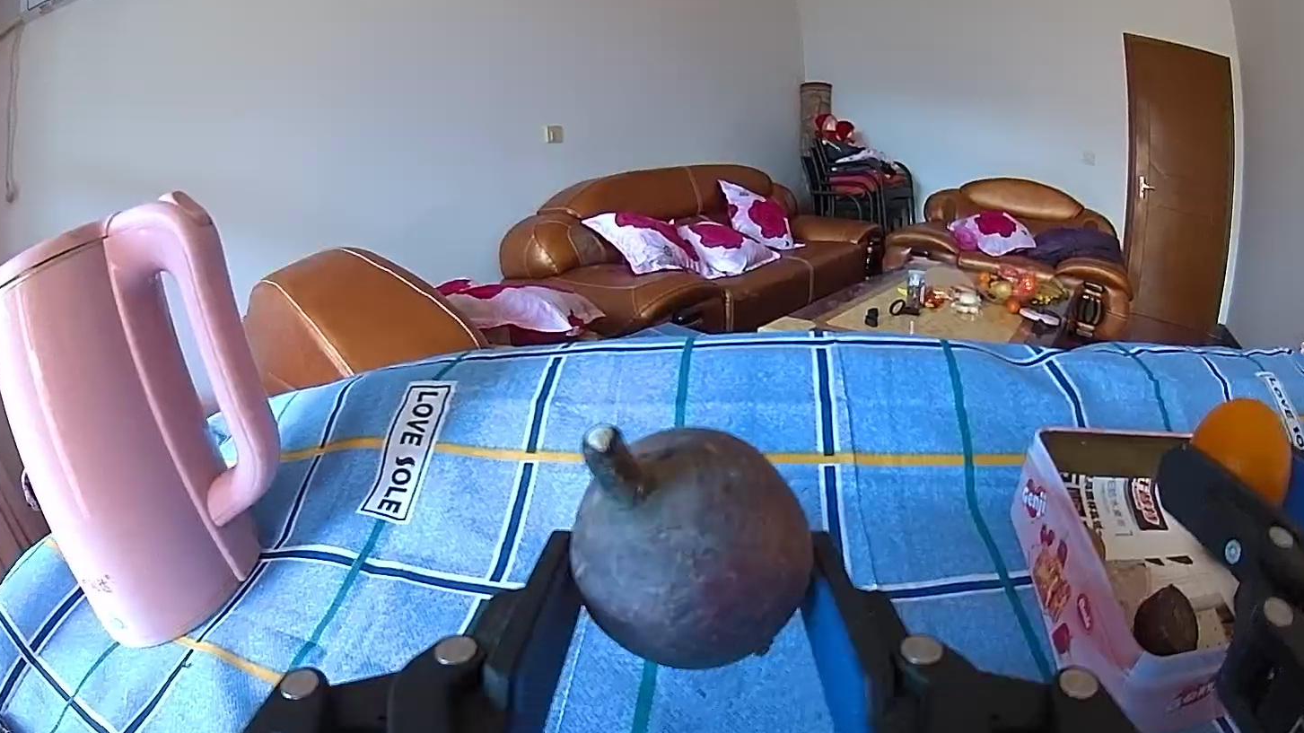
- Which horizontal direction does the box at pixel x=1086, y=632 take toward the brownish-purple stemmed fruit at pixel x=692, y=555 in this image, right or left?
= left
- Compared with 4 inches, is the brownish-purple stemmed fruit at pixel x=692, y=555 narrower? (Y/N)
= Y.
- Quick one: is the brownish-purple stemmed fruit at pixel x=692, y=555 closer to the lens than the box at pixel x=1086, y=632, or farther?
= closer
